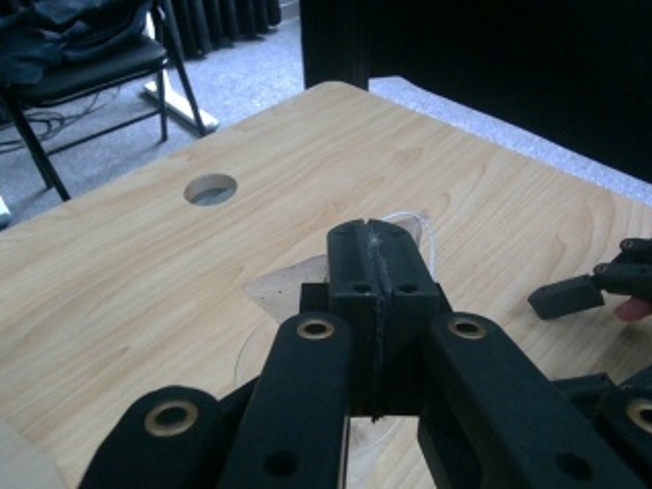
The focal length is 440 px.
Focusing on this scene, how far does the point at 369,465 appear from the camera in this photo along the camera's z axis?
240 mm

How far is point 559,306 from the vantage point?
0.29 metres

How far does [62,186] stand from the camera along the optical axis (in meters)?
1.15

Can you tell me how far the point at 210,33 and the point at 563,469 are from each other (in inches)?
98.78

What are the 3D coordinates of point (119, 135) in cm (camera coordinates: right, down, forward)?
(-79.1, -41.7, 168.2)

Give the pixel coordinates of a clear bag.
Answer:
(410, 225)

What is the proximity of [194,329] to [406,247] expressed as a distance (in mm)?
242

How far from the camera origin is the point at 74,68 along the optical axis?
1.06 m

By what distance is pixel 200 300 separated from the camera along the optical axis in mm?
326

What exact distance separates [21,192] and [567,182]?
1.62 meters

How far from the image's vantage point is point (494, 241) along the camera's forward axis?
1.187ft

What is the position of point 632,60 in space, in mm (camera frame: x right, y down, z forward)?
(662, -398, 950)

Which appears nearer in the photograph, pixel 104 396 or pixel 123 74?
pixel 104 396

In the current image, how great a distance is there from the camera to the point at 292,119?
516mm

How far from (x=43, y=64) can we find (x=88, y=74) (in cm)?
9.4

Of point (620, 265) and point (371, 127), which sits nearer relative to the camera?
point (620, 265)

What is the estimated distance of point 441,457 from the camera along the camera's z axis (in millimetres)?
73

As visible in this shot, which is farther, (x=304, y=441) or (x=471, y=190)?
(x=471, y=190)
